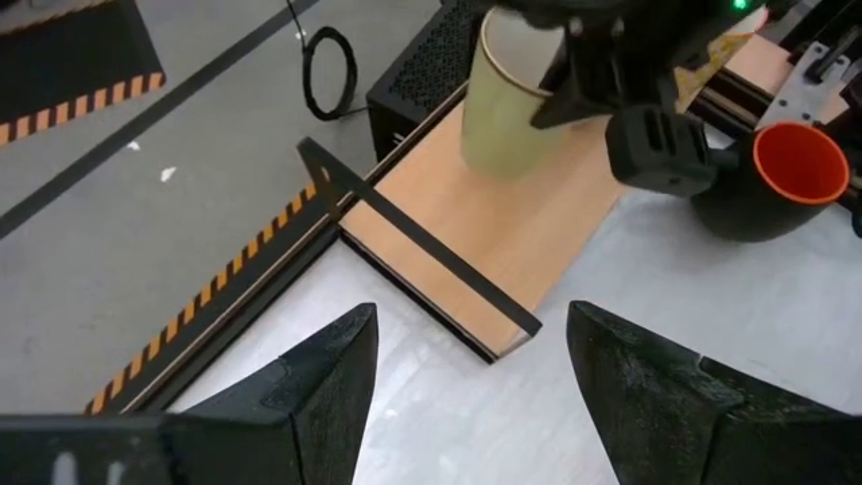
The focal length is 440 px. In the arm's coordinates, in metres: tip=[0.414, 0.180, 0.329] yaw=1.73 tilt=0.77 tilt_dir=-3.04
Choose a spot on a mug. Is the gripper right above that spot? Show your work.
Mug: at (768, 194)
Spot straight below the gripper: (424, 409)
Offset right in the picture ≈ 0.305 m
Offset up in the picture ≈ 0.177 m
Picture right, in the arm's axes = (cos(yaw), sin(yaw)) = (cos(1.73), sin(1.73)) = (-0.159, 0.987)
Picture up, in the arm's axes = (-sin(yaw), cos(yaw)) = (-0.987, -0.159)
Move = offset right * picture right + offset up * picture up = 0.305 * (-0.159, 0.987) + 0.177 * (-0.987, -0.159) = (-0.223, 0.273) m
Target = tip + move = (0.414, 0.180) + (-0.223, 0.273) = (0.191, 0.453) m
Length of the move = sqrt((-0.223)^2 + 0.273^2) = 0.353 m
Lined up (within 0.02 m)? 0.353 >= 0.02, so no
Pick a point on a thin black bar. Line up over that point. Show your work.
Thin black bar: at (325, 166)
Spot straight below the gripper: (424, 409)
Offset right in the picture ≈ -0.077 m
Offset up in the picture ≈ 0.145 m
Picture right, in the arm's axes = (cos(yaw), sin(yaw)) = (cos(1.73), sin(1.73)) = (-0.159, 0.987)
Picture up, in the arm's axes = (-sin(yaw), cos(yaw)) = (-0.987, -0.159)
Move = offset right * picture right + offset up * picture up = -0.077 * (-0.159, 0.987) + 0.145 * (-0.987, -0.159) = (-0.131, -0.099) m
Target = tip + move = (0.414, 0.180) + (-0.131, -0.099) = (0.283, 0.081) m
Length of the move = sqrt((-0.131)^2 + (-0.099)^2) = 0.164 m
Lined up already (within 0.02 m)? 0.164 >= 0.02, so no
